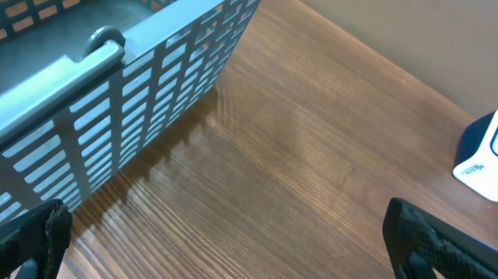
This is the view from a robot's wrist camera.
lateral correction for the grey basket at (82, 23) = left
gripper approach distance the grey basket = 39 cm
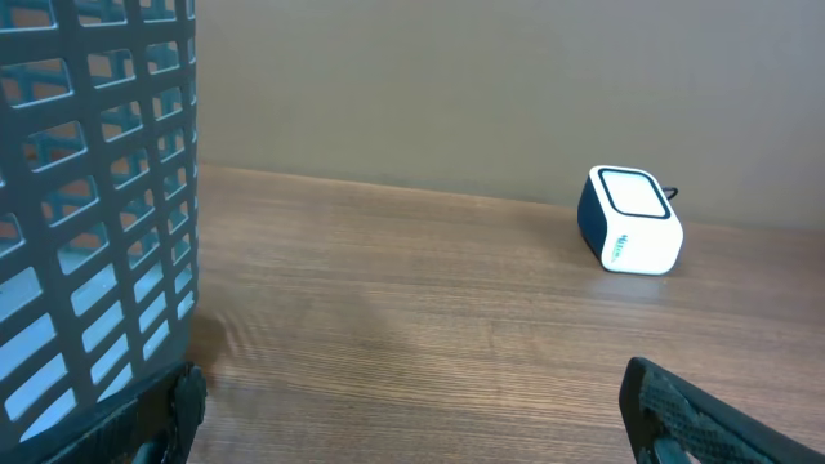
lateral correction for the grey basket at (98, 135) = left
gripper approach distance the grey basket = 10 cm
